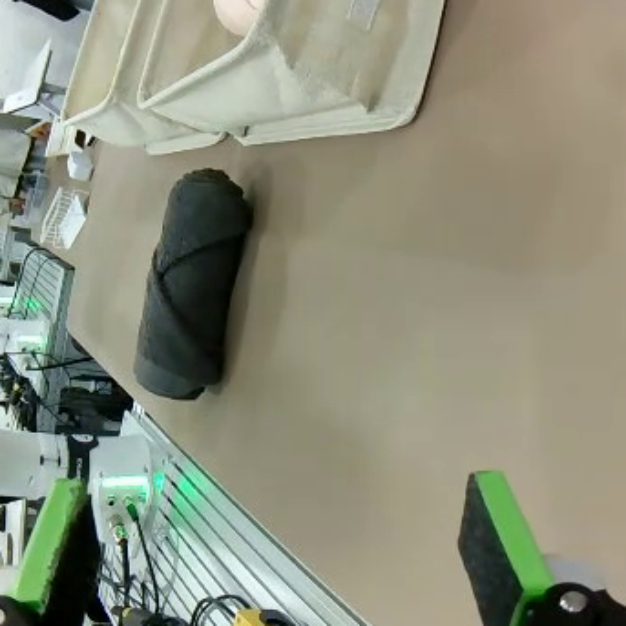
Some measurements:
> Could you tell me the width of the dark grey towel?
77mm
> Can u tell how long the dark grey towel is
208mm
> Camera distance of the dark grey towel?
572mm
